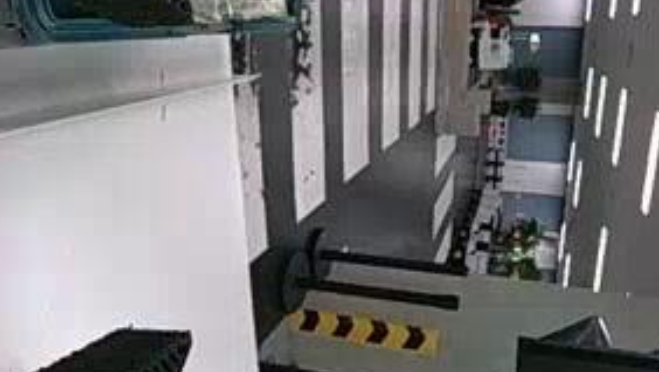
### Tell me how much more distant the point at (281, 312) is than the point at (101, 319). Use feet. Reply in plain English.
The point at (281, 312) is 7.1 ft farther back.

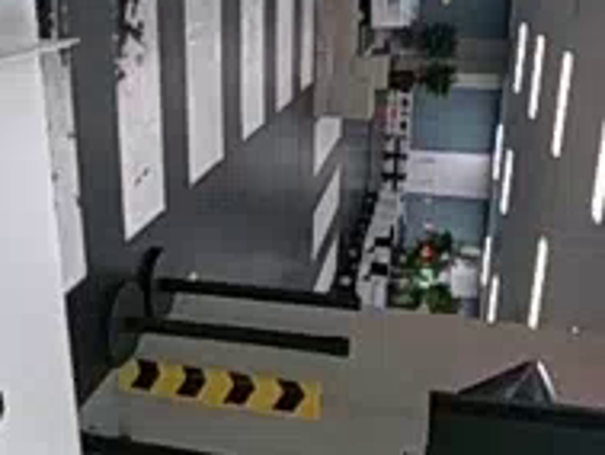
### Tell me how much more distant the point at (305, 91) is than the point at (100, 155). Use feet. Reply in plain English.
The point at (305, 91) is 12.6 ft farther back.

